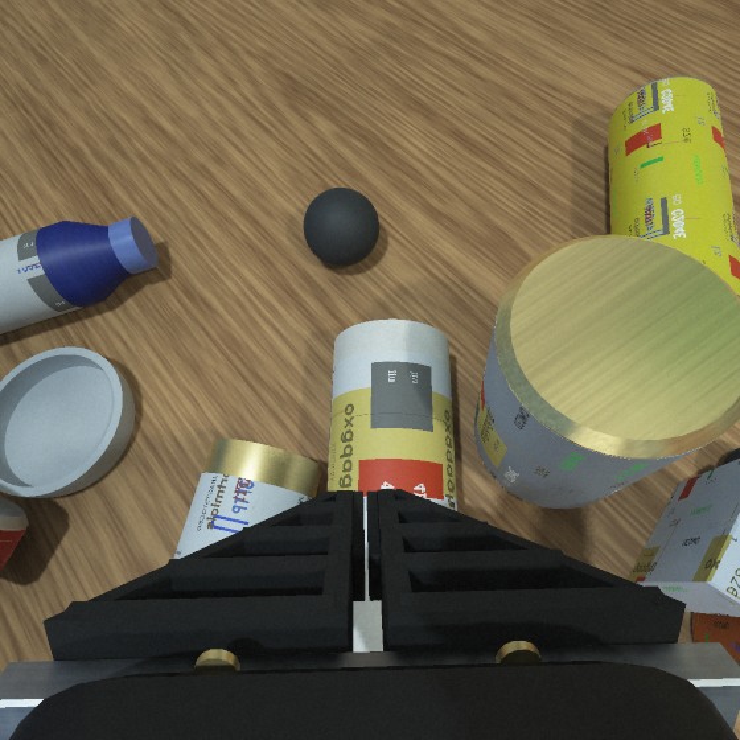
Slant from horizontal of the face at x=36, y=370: 83 deg
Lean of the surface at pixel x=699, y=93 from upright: 72 deg
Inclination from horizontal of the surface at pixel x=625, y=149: 63 deg
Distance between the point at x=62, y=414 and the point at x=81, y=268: 0.081 m
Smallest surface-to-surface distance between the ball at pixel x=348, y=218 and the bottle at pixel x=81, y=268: 0.092 m
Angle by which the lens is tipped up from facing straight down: 24 deg
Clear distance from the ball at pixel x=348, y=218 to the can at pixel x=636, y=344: 0.097 m
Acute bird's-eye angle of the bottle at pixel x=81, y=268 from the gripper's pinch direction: 15 deg
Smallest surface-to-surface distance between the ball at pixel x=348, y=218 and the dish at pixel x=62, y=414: 0.125 m
